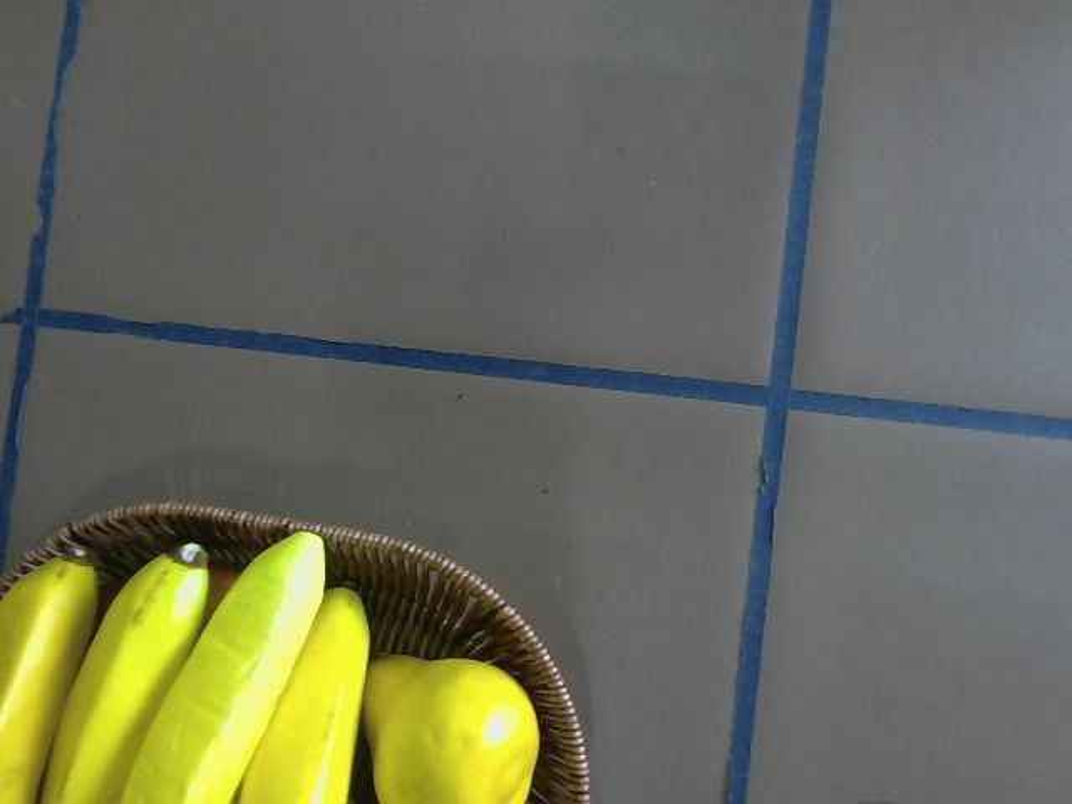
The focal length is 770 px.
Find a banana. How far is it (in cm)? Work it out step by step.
Position in the image: (139, 649)
Opposite edges: (86, 657), (163, 694)
Size in pixels = sqrt((163 - 86)**2 + (694 - 657)**2) = 85 px
Physical size ~ 3.5 cm
Depth = focal length * physical size / size in pixels = 770 * 3.5 / 85 = 31.7 cm
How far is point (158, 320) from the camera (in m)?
0.42
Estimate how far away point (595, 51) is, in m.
0.40
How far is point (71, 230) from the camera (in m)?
0.42
